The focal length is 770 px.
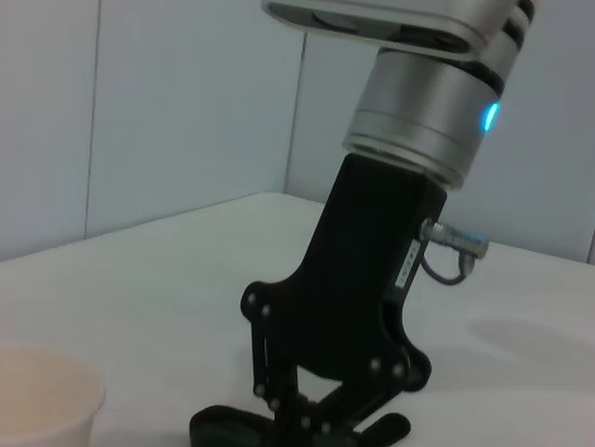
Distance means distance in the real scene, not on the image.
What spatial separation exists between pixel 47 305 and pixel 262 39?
18.74 inches

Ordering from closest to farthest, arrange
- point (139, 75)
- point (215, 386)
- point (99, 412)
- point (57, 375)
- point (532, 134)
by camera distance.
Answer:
point (57, 375) → point (99, 412) → point (215, 386) → point (139, 75) → point (532, 134)

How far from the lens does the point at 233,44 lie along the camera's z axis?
0.860 metres

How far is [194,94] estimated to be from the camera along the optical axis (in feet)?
2.689

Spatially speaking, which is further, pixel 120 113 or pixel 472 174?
pixel 472 174

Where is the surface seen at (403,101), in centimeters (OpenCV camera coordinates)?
(4.1, -4.8, 30.7)

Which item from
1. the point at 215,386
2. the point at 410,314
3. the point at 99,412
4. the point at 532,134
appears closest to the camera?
the point at 99,412

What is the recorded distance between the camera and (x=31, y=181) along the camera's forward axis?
0.641 m

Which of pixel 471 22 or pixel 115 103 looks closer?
pixel 471 22

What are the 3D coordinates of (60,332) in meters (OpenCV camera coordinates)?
(-0.161, 0.074, 0.514)

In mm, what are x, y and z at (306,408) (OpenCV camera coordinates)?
(4, 80, 332)

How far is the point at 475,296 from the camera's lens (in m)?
0.722

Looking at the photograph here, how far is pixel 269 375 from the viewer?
1.114 ft

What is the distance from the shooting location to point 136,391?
45.2cm

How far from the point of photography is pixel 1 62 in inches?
22.95

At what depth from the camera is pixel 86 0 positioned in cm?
64.6

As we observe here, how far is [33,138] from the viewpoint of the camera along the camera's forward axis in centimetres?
63.1

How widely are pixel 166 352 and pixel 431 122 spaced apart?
0.278m

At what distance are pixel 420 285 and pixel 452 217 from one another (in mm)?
261

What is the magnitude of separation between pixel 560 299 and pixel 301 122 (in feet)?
1.407

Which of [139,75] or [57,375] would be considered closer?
[57,375]

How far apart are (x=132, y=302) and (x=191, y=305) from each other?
4.6 centimetres

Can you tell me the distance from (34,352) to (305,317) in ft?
0.366
